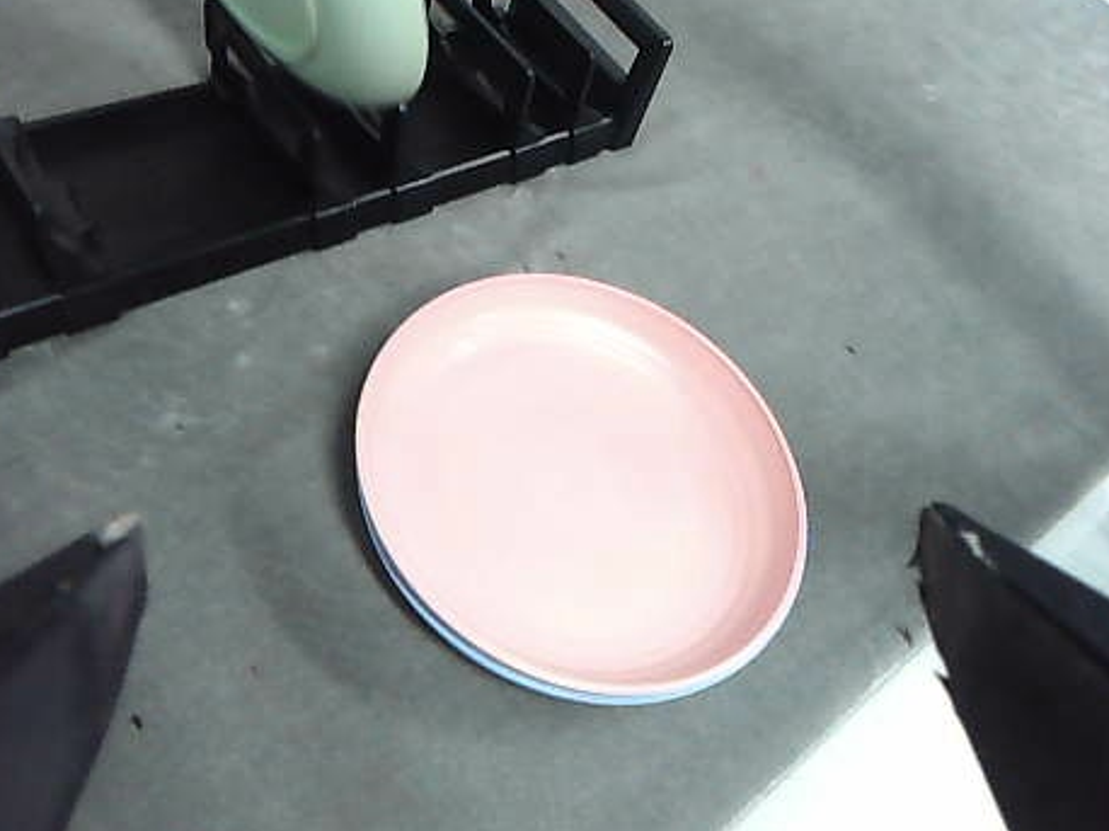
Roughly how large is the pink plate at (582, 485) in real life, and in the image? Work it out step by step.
Actual size: about 19.9 cm
Edge pixels: (388, 341), (773, 630)
Size in pixels = sqrt((773 - 388)^2 + (630 - 341)^2) = 481 px
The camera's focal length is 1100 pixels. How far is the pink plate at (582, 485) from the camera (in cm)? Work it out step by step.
Distance from the camera = focal length * actual size / size in pixels = 1100 * 19.9 / 481 = 45.5 cm
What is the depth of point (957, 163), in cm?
73.1
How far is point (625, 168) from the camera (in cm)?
64.6
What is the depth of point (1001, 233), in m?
0.694
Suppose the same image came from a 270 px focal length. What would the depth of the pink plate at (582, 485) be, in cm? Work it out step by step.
Distance from the camera = focal length * actual size / size in pixels = 270 * 19.9 / 481 = 11.2 cm
